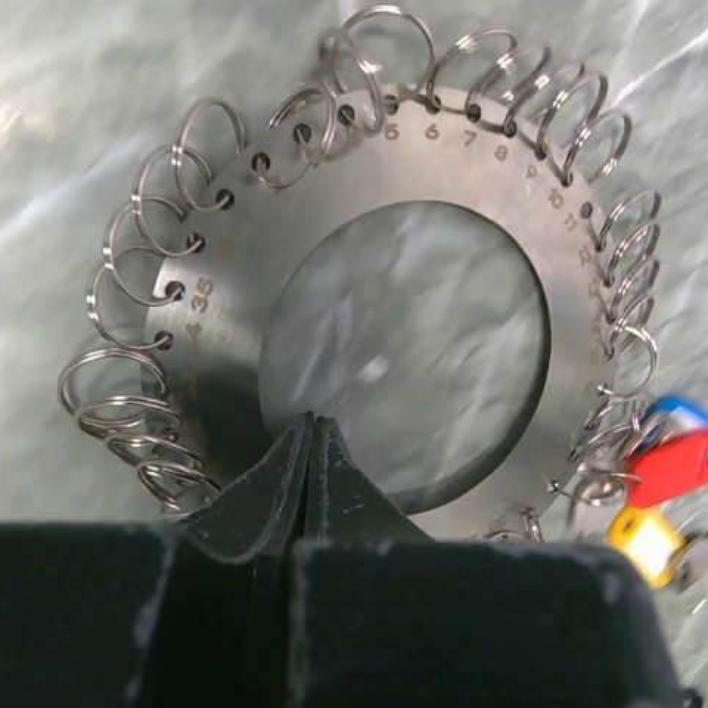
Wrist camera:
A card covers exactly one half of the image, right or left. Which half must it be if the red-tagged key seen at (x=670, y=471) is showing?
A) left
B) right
A
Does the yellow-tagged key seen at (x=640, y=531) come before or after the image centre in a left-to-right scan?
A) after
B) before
A
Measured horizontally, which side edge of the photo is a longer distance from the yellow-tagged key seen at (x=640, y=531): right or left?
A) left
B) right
A
